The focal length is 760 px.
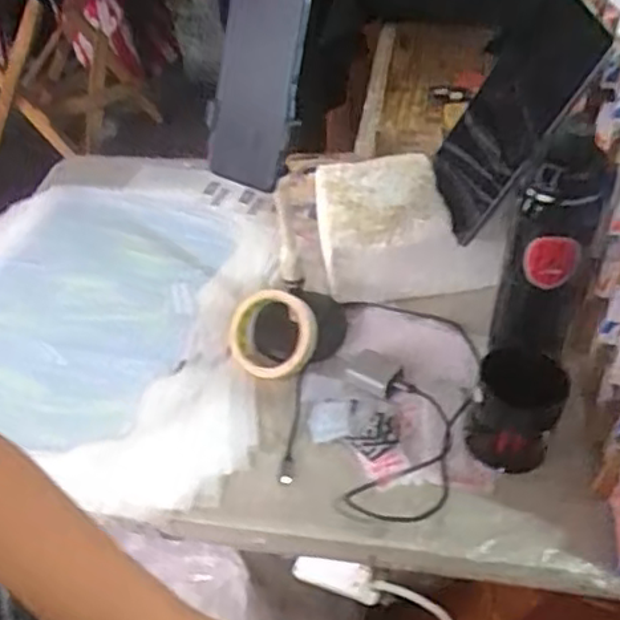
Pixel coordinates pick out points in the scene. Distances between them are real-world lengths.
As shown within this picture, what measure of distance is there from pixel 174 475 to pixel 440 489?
0.26m

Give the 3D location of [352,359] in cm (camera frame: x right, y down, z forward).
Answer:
(4.7, 5.5, 85.3)

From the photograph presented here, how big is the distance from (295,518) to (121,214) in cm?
53.1

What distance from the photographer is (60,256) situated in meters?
1.02

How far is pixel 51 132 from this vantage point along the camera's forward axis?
2.35 m

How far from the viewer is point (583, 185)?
2.178ft

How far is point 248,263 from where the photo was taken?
1.00 m

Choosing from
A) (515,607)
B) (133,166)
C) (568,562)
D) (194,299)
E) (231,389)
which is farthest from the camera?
(515,607)

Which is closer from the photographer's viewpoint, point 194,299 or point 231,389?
point 231,389

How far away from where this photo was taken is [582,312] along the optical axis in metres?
0.83

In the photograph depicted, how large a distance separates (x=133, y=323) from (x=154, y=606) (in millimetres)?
491

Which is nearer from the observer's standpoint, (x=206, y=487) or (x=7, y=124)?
(x=206, y=487)

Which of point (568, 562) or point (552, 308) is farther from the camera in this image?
point (552, 308)

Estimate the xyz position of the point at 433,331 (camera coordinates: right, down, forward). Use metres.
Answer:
(0.143, 0.025, 0.885)

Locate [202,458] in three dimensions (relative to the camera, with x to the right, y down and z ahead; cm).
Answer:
(-10.8, 14.9, 76.1)

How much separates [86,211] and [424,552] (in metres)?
0.67

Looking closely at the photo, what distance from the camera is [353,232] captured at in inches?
33.71

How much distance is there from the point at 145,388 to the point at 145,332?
0.290 ft

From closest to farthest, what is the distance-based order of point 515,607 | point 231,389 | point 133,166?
point 231,389
point 133,166
point 515,607

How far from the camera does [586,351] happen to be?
2.764 ft

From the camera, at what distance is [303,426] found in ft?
2.63

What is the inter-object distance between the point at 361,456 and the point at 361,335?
0.554 feet

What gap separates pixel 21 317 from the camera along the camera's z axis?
92.0 centimetres
